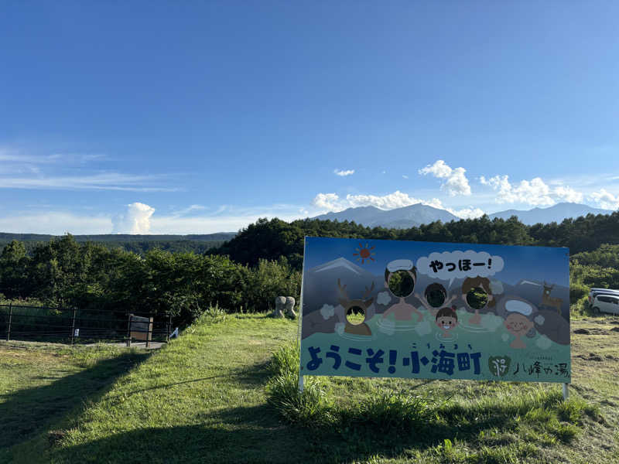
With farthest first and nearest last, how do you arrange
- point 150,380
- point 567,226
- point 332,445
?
point 567,226, point 150,380, point 332,445

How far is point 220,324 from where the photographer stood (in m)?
11.2

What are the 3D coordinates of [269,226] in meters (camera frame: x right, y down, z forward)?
(-4.76, -0.69, 43.44)

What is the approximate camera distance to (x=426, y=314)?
14.8ft

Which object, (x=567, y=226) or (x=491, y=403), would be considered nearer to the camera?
(x=491, y=403)

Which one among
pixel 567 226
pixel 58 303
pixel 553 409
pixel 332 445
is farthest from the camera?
pixel 567 226

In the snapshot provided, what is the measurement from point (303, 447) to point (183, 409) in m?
1.70

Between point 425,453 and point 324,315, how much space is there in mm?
1722

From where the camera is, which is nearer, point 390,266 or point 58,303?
point 390,266

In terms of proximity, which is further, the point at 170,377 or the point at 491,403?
the point at 170,377

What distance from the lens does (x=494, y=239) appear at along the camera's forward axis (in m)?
41.5

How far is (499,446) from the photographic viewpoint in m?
3.59

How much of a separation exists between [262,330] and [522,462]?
780 centimetres

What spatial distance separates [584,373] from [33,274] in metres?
54.2

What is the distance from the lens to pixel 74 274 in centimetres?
4478

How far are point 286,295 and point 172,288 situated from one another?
5.32 m

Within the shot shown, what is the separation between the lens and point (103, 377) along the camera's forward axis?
7164 mm

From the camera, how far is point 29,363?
7.86 metres

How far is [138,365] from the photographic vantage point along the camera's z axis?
671cm

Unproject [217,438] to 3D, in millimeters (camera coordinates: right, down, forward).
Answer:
(-934, 2101, 3701)

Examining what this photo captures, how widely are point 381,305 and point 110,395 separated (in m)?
3.87

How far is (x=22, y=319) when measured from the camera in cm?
1716

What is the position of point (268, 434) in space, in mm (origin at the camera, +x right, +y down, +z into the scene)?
(-424, 2112, 3793)
